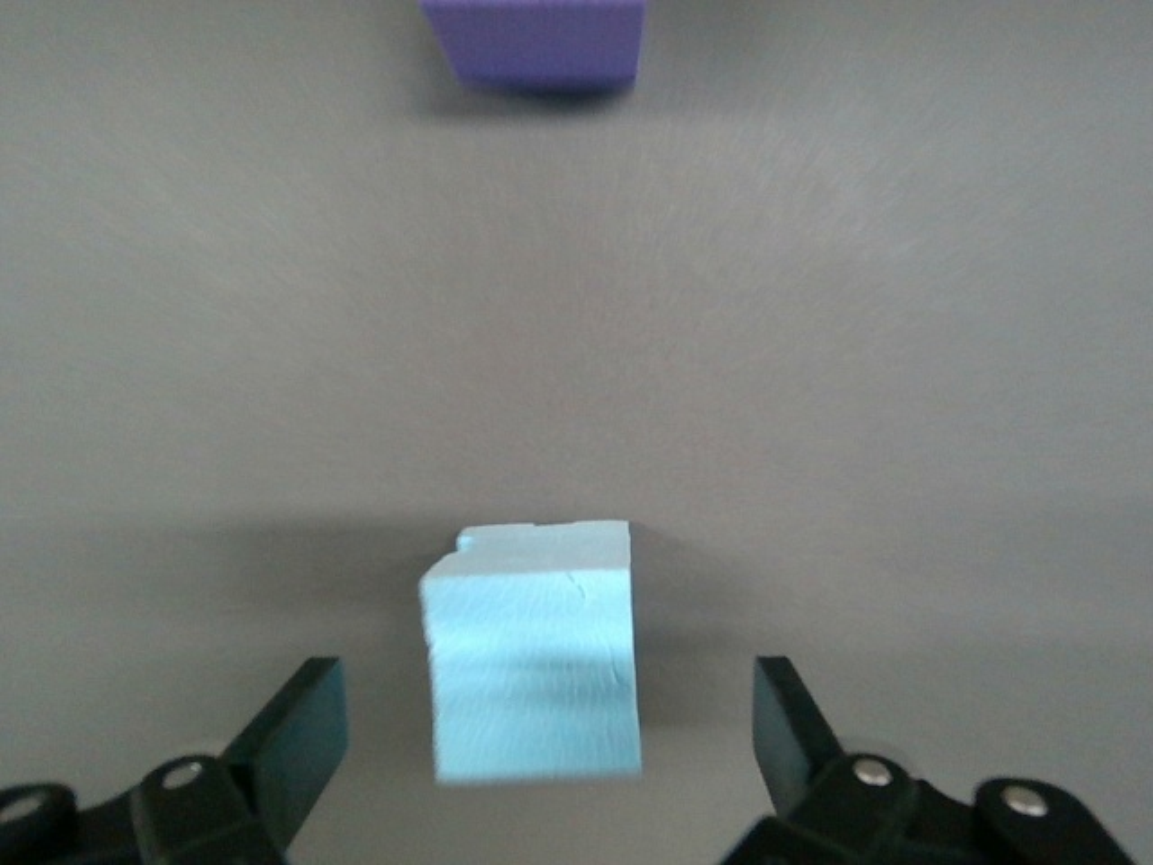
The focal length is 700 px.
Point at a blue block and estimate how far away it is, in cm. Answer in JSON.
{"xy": [530, 660], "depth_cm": 18.3}
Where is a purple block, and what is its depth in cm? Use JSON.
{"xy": [534, 40], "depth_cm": 20.7}
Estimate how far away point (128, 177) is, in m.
0.241
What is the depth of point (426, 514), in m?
0.252
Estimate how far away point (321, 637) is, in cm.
25.7
